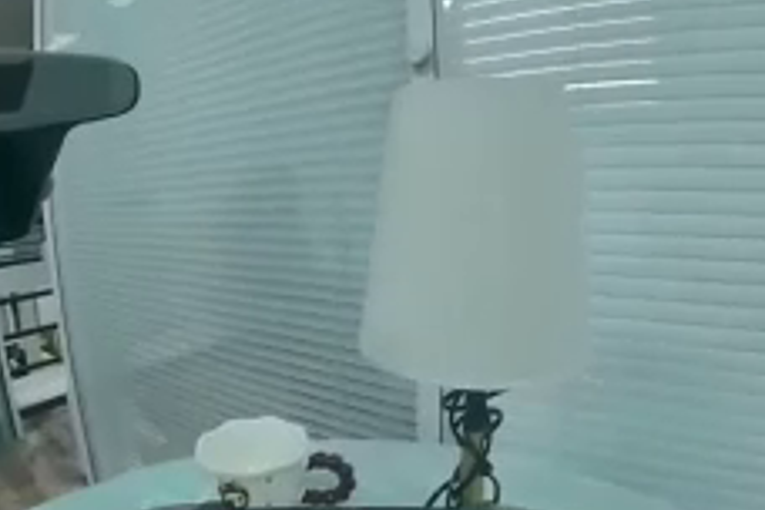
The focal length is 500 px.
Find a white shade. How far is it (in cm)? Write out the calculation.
Location: (478, 249)
Edge pixels: (473, 78), (473, 387)
Apparent span = 387 - 78 = 309 px
Real span: about 16.7 cm
Distance = focal length * real span / apparent span = 500 * 16.7 / 309 = 27.0 cm
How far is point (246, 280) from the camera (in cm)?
80.5
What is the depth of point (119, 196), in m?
0.993
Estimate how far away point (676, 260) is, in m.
0.448
